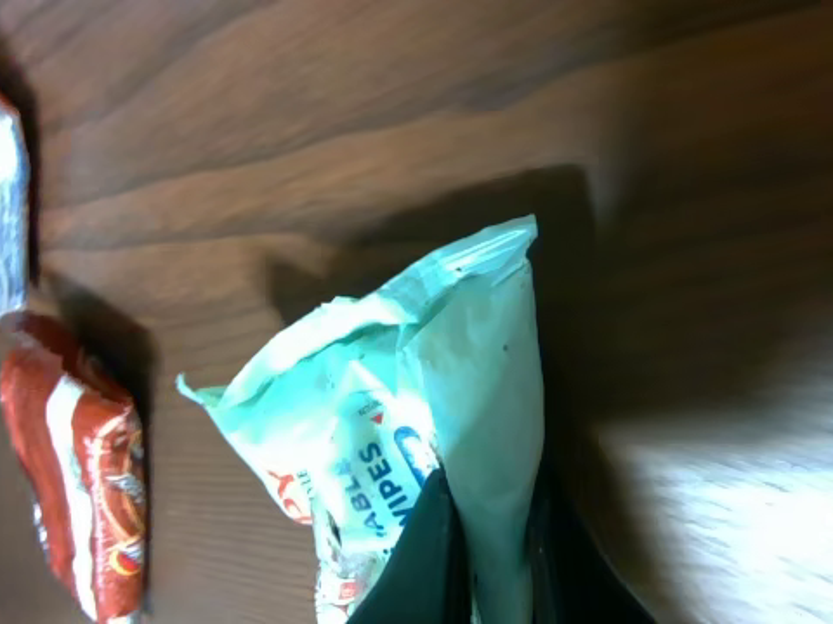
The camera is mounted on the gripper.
### Nudge the pale green packet at pixel (415,354) a little leftward in the picture: are the red-orange foil snack bar at pixel (73,422) and the pale green packet at pixel (415,354) then further apart or closer together?
closer together

### Pushing it toward the image centre, which direction does the red-orange foil snack bar at pixel (73,422) go: right or left?
right

### Would the pale green packet at pixel (415,354) take up more of the picture if it were relocated to the red-orange foil snack bar at pixel (73,422)'s position?
no

### For the red-orange foil snack bar at pixel (73,422) and the pale green packet at pixel (415,354) to be equally far from the camera by moving only the pale green packet at pixel (415,354), should the pale green packet at pixel (415,354) go toward the camera or away from the camera?
away from the camera

